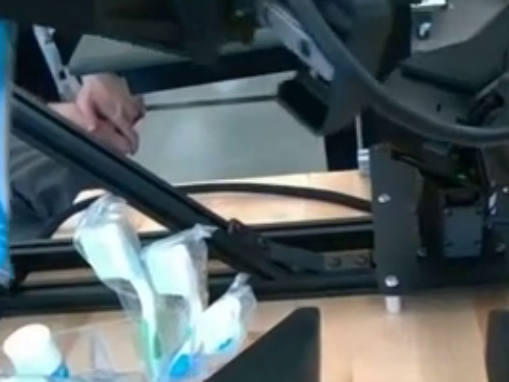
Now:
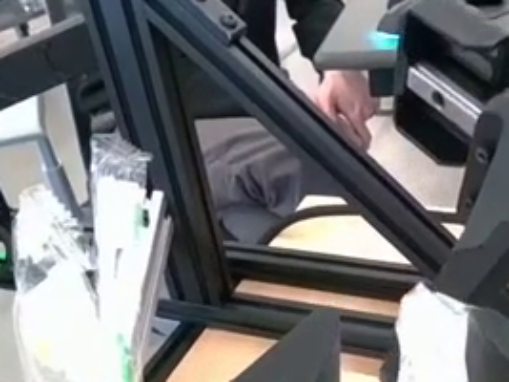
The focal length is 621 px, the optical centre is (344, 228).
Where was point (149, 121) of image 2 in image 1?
out of view
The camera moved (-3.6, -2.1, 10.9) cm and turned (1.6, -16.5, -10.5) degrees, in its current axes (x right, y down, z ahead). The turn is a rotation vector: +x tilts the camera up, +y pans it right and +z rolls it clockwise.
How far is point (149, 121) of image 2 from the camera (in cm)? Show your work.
Same point in image 1: out of view, so can't triangulate
Estimated depth ~ 34.8 cm
